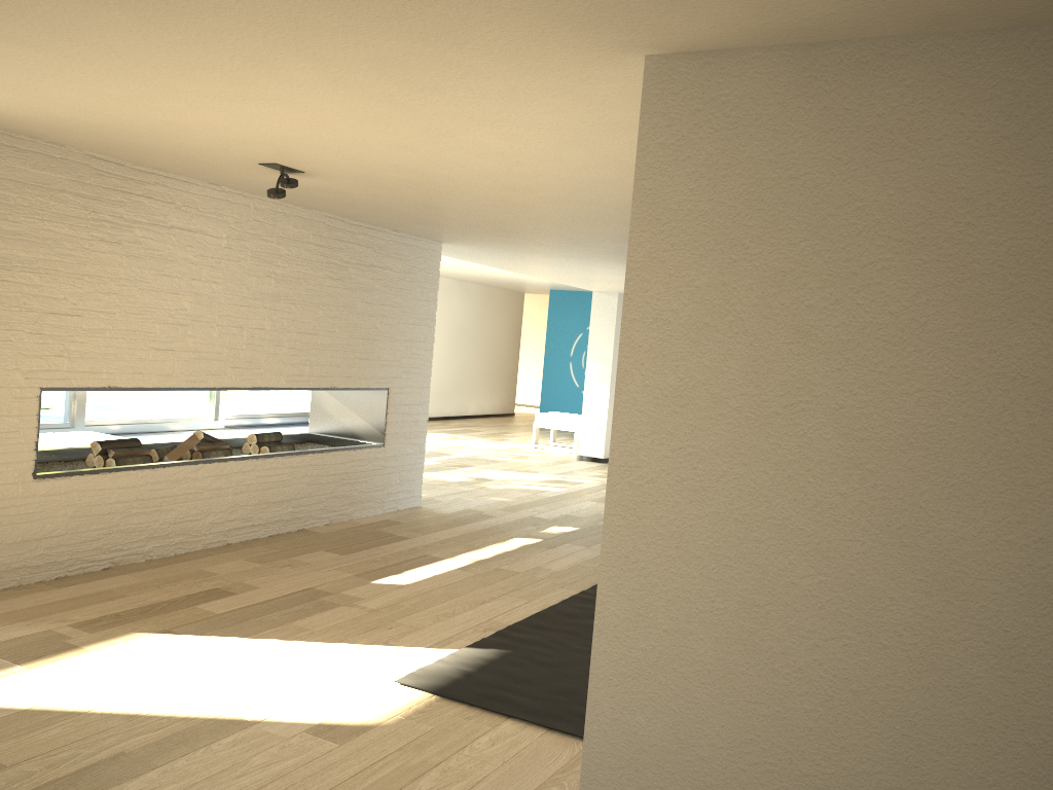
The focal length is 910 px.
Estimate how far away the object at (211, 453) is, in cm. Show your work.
Edges: (191, 454), (232, 451)
Physical size ≈ 23.5 cm
Size in pixels = √((232 - 191)² + (454 - 451)²) = 41 px
Depth = focal length · physical size / size in pixels = 910 · 23.5 / 41 = 521.6 cm
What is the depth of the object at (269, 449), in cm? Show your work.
Edges: (251, 450), (287, 446)
Physical size ≈ 23.2 cm
Size in pixels = √((287 - 251)² + (450 - 446)²) = 36 px
Depth = focal length · physical size / size in pixels = 910 · 23.2 / 36 = 586.4 cm
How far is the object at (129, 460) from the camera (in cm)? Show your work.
Edges: (105, 462), (153, 457)
Physical size ≈ 25.8 cm
Size in pixels = √((153 - 105)² + (462 - 457)²) = 48 px
Depth = focal length · physical size / size in pixels = 910 · 25.8 / 48 = 489.1 cm
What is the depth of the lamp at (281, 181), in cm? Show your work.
Edges: (259, 164), (303, 171)
Physical size ≈ 20.6 cm
Size in pixels = √((303 - 259)² + (171 - 164)²) = 45 px
Depth = focal length · physical size / size in pixels = 910 · 20.6 / 45 = 416.6 cm
